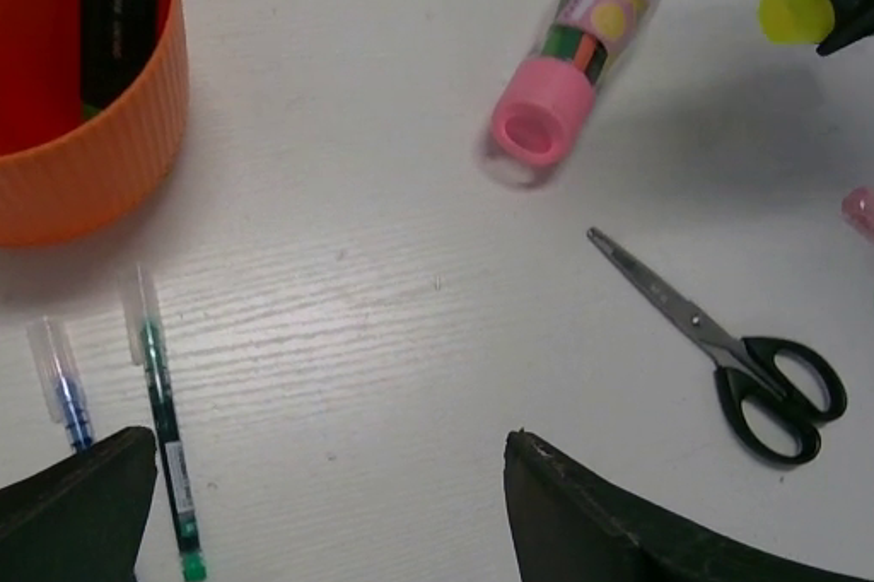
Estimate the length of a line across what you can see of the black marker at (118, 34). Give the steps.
Real size ~ 2.6 cm
Edge pixels: (81, 34), (154, 34)
Apparent size = 154 - 81 = 73 px
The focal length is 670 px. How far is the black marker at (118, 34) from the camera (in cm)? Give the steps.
Depth = focal length * real size / apparent size = 670 * 2.6 / 73 = 23.9 cm
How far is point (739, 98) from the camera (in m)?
0.379
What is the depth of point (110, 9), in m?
0.228
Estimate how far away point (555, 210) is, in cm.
34.6
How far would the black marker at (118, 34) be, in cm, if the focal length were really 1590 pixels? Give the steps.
Depth = focal length * real size / apparent size = 1590 * 2.6 / 73 = 56.6 cm
